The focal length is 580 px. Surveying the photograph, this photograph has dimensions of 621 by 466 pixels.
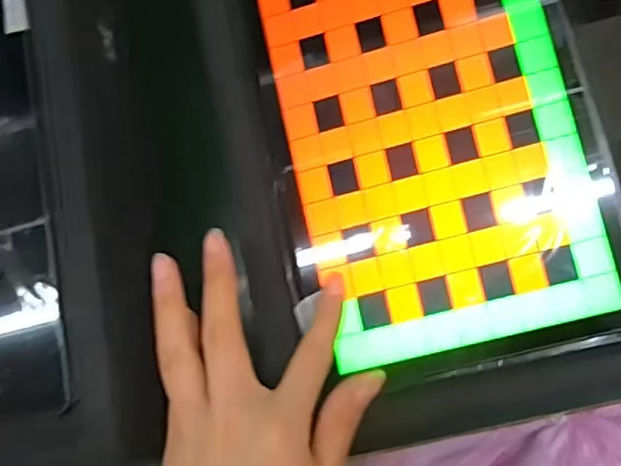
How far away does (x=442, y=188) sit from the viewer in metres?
0.294

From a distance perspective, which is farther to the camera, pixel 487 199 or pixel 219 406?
pixel 487 199

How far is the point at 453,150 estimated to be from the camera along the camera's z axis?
0.293 m

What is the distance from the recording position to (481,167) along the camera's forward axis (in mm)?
288

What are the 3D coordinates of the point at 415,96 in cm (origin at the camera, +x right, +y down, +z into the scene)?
(5.6, -7.2, 30.1)

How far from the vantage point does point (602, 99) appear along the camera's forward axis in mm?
269

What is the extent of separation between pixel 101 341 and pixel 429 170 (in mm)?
173

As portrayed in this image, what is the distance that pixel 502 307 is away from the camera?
27.9 cm

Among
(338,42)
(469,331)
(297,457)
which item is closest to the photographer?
(297,457)

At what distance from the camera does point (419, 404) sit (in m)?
0.291

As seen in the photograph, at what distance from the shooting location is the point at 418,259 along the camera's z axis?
0.964ft

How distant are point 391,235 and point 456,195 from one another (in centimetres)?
3.9

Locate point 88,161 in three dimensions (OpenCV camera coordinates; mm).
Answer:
(-101, -34, 296)

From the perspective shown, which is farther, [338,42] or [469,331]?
[338,42]

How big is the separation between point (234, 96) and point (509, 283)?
17.3 cm

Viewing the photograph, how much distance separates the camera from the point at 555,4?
0.921ft

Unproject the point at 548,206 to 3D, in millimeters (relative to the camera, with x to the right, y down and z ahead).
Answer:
(119, -13, 276)

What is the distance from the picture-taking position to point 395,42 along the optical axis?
1.006ft

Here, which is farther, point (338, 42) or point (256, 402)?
point (338, 42)

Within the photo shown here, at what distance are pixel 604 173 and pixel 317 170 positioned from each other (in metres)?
0.148

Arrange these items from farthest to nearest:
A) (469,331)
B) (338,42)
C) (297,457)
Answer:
(338,42) → (469,331) → (297,457)

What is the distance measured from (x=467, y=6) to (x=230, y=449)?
9.55 inches

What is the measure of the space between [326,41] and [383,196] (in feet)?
0.302
